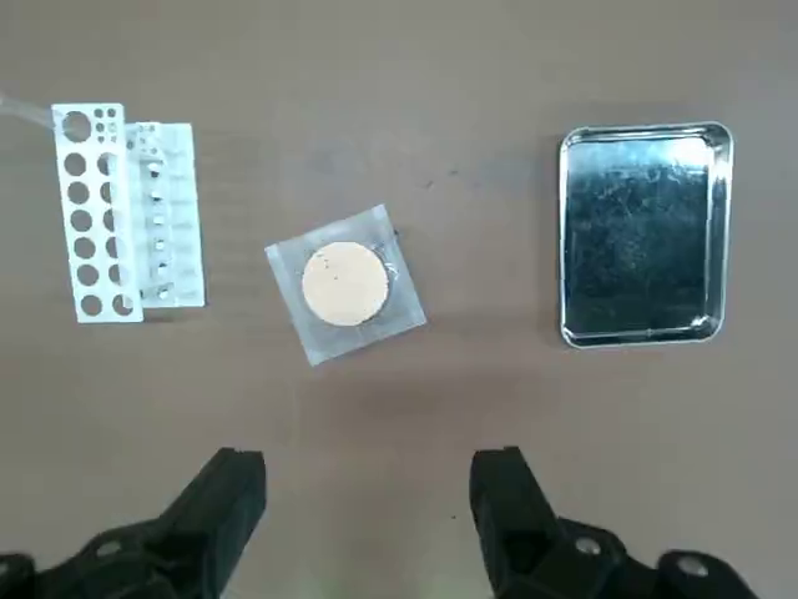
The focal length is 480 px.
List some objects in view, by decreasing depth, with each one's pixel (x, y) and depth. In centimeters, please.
silver metal tray: [645, 211], 58.8 cm
round beige bandage packet: [344, 283], 47.1 cm

